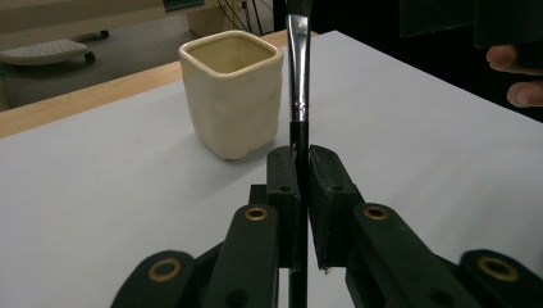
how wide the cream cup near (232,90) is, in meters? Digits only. 0.095
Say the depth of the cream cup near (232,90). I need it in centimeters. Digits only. 23.8
